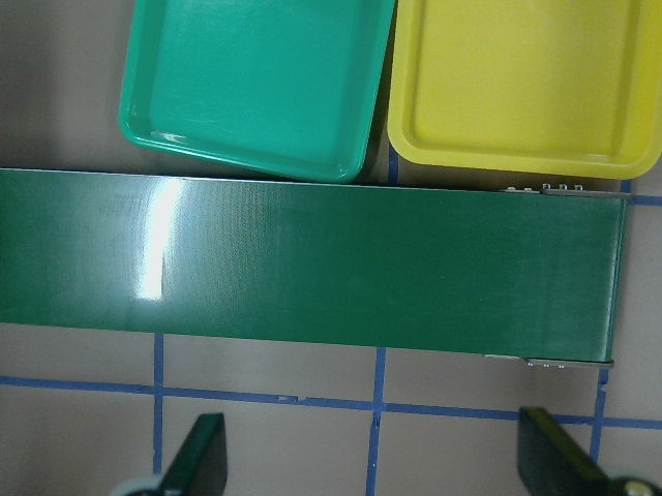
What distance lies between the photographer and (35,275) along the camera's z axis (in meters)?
0.46

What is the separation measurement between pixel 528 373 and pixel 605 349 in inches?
3.87

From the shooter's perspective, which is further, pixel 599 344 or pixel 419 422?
pixel 419 422

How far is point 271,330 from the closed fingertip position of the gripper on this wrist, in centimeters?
30.0

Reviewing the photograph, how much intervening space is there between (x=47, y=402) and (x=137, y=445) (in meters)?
0.12

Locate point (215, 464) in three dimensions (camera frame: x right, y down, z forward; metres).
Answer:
(-0.033, 0.060, 0.134)

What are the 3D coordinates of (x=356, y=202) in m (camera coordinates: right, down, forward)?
(0.021, -0.042, 0.436)

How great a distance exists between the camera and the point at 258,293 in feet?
1.47

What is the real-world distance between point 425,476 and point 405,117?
15.39 inches

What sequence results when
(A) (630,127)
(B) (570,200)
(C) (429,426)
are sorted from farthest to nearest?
(C) (429,426) > (A) (630,127) > (B) (570,200)

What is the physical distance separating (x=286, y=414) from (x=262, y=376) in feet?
0.17

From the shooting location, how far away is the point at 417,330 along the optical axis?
1.455ft

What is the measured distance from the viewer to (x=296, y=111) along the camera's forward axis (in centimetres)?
49.8

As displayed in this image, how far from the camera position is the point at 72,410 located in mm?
550

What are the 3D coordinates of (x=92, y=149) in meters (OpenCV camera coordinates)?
(-0.258, -0.106, 0.516)

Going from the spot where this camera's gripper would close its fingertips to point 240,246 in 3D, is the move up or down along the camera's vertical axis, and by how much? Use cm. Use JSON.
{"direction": "up", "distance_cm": 5.9}

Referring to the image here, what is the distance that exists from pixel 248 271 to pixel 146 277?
9.8cm

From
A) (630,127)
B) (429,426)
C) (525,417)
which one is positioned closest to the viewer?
(525,417)

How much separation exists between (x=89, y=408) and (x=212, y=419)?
1.625ft

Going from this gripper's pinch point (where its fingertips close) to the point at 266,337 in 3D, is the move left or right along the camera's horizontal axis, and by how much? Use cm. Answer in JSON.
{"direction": "left", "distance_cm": 7.4}

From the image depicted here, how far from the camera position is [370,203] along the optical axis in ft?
1.43

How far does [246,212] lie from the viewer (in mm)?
443

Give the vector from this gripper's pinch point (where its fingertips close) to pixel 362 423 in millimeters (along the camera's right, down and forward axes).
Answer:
(21, 136, 373)

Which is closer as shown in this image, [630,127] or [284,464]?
[630,127]

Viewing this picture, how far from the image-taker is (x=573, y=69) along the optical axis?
480 millimetres

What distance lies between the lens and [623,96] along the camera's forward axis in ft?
1.57
